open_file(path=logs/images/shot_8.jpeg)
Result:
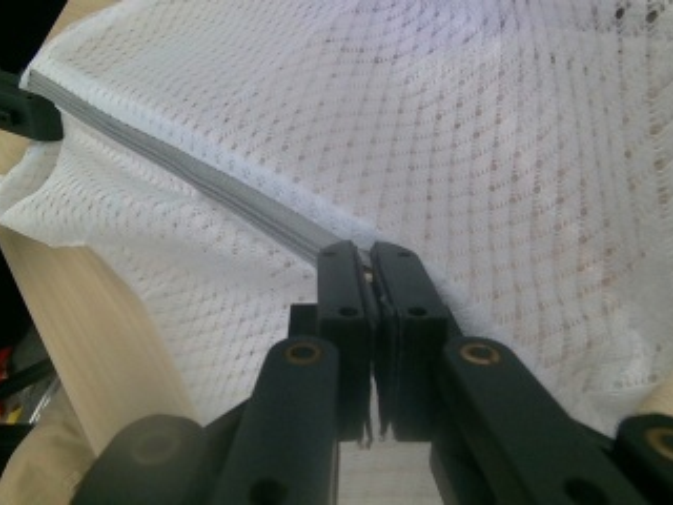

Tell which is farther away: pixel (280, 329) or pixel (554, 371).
pixel (280, 329)
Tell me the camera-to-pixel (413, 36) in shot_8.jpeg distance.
179 mm
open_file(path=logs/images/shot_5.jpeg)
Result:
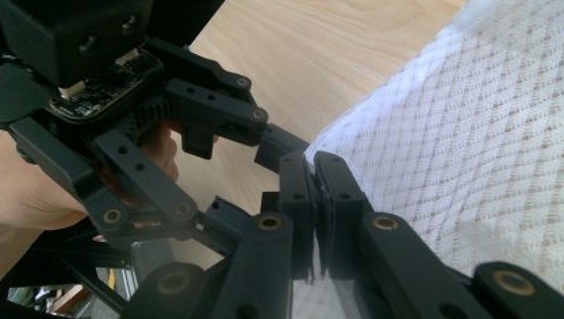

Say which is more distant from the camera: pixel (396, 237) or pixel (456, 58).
pixel (456, 58)
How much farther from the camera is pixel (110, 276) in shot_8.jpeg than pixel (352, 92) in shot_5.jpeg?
67 mm
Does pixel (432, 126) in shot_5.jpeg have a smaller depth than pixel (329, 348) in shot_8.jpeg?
no
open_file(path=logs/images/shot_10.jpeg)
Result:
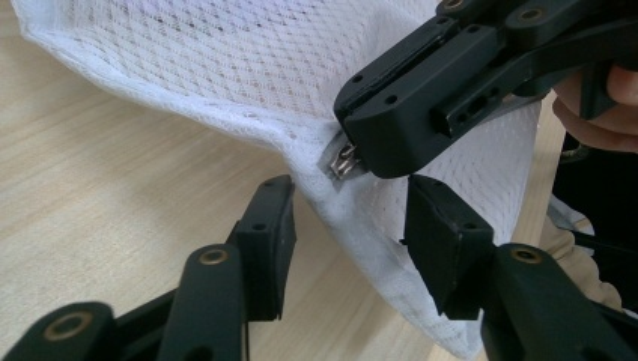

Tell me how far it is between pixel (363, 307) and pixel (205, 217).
80 mm
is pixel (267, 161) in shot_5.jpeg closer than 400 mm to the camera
yes
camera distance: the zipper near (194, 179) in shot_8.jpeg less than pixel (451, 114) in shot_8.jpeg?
no
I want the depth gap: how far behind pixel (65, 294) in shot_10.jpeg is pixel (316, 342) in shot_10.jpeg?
31 mm
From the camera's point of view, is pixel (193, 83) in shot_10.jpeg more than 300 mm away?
no
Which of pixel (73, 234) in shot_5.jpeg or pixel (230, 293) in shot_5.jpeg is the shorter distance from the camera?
pixel (230, 293) in shot_5.jpeg
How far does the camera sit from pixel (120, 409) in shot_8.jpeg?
224 mm
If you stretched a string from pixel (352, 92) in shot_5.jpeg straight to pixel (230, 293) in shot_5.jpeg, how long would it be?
171 mm
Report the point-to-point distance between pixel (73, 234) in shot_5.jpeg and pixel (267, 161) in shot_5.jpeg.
1439 mm
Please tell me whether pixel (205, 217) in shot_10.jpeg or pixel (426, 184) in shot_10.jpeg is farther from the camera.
pixel (205, 217) in shot_10.jpeg
